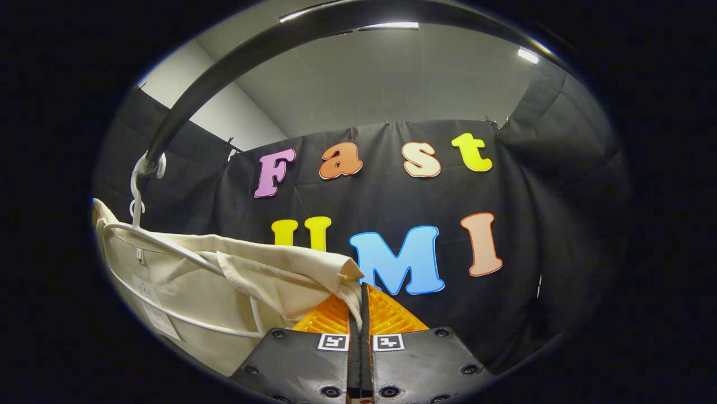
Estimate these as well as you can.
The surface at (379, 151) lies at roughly 33 inches from the camera.
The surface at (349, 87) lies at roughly 66 inches from the camera.
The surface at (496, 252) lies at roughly 21 inches from the camera.
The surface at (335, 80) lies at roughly 61 inches from the camera.
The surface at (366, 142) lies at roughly 35 inches from the camera.
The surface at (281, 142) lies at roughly 41 inches from the camera.
